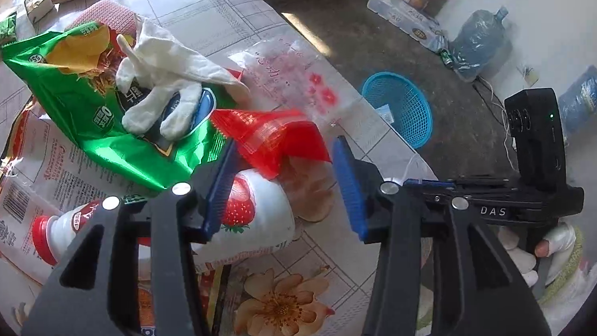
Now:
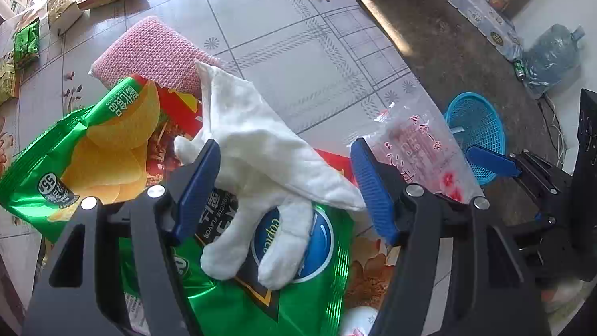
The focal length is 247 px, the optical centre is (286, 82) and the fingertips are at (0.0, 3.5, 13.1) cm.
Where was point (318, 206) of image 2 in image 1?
[206, 86]
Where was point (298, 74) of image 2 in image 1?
[201, 27]
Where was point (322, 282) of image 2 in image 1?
[206, 130]
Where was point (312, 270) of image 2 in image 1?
[200, 121]
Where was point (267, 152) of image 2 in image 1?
[171, 51]
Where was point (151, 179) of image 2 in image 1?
[99, 70]
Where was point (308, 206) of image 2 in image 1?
[198, 85]
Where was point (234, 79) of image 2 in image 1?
[157, 26]
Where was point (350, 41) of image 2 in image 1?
[239, 7]
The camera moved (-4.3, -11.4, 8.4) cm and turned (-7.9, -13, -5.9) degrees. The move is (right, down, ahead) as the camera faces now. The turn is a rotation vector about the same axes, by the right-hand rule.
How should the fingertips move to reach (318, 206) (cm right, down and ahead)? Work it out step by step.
Same point in image 1: (206, 86)
Lens distortion: too large to triangulate
Estimated depth: about 14.7 cm
Right of the camera: about 2.1 cm
Down from the camera: about 8.1 cm
Offset = (right, down, depth) - fingertips = (2.1, 8.1, 14.7) - (0.0, 3.5, 13.1) = (2.1, 4.6, 1.6) cm
Is that point where the fingertips would close? no
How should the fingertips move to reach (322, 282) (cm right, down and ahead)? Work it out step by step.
Same point in image 1: (206, 130)
Lens distortion: too large to triangulate
Estimated depth: about 11.3 cm
Right of the camera: about 2.2 cm
Down from the camera: about 12.2 cm
Offset = (right, down, depth) - fingertips = (2.2, 12.2, 11.3) - (0.0, 3.5, 13.1) = (2.2, 8.7, -1.8) cm
Is that point where the fingertips would close? no
